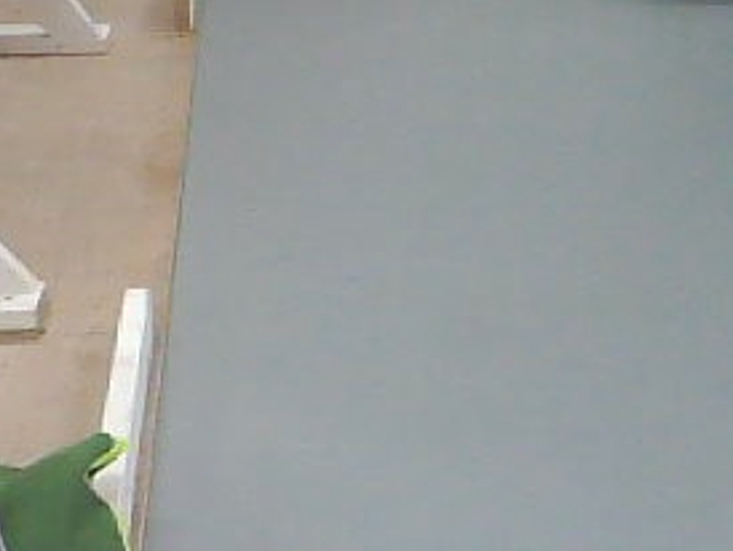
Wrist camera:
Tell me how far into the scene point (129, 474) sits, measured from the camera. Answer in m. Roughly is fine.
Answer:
1.4 m
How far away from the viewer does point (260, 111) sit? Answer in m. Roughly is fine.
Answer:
2.3 m
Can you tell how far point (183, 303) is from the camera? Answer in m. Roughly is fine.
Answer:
1.8 m
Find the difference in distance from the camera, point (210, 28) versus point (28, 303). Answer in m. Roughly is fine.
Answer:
1.0 m
